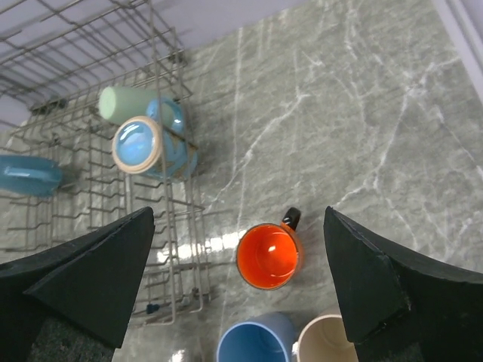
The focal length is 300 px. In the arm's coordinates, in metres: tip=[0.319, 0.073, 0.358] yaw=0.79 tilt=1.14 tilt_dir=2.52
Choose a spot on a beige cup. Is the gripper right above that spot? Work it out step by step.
Beige cup: at (322, 339)
Spot straight below the gripper: (315, 241)
Error right in the picture ≈ 0.005 m
Error up in the picture ≈ -0.141 m
Picture right, in the arm's axes = (cos(yaw), sin(yaw)) = (cos(0.79), sin(0.79)) = (0.704, 0.710)
Picture up, in the arm's axes = (-sin(yaw), cos(yaw)) = (-0.710, 0.704)
Move = error right · picture right + error up · picture up = 0.005 · (0.704, 0.710) + (-0.141) · (-0.710, 0.704) = (0.104, -0.096) m
Goal = tip + move = (0.319, 0.073) + (0.104, -0.096) = (0.423, -0.023) m
Distance to move = √(0.104² + (-0.096)²) = 0.142 m
Lined up (within 0.02 m)? 0.142 ≥ 0.02, so no
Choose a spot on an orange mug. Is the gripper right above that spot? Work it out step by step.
Orange mug: at (269, 250)
Spot straight below the gripper: (315, 241)
Error right in the picture ≈ -0.074 m
Error up in the picture ≈ -0.015 m
Picture right, in the arm's axes = (cos(yaw), sin(yaw)) = (cos(0.79), sin(0.79)) = (0.704, 0.710)
Picture up, in the arm's axes = (-sin(yaw), cos(yaw)) = (-0.710, 0.704)
Move = error right · picture right + error up · picture up = -0.074 · (0.704, 0.710) + (-0.015) · (-0.710, 0.704) = (-0.041, -0.063) m
Goal = tip + move = (0.319, 0.073) + (-0.041, -0.063) = (0.278, 0.010) m
Distance to move = √((-0.041)² + (-0.063)²) = 0.075 m
Lined up (within 0.02 m)? 0.075 ≥ 0.02, so no
